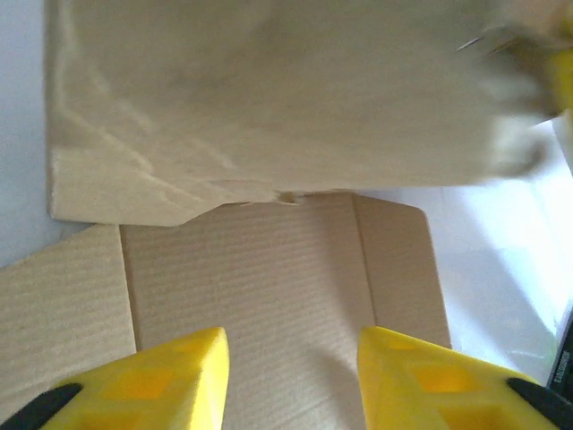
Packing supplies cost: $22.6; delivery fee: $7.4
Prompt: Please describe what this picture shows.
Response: An open cardboard box lies on a pale surface, with a blurry, creased brown paper-like object above it and yellow gripper fingers at the lower edge.

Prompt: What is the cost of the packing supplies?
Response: $22.6

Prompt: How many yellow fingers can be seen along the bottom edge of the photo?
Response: There are two yellow fingers along the bottom edge.

Prompt: Which is closer to the camera if you compare the point at (38, 321) and the point at (182, 227)?
Response: the point at (38, 321)

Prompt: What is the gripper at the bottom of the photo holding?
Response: It does not appear to be holding anything.

Prompt: What's the range from the camera to the point at (211, 415), in meters?
Response: approximately 0.079 meters

Prompt: If I'm looking through this camera, how far away is the box at (269, 287), in meters?
Response: approximately 0.185 meters

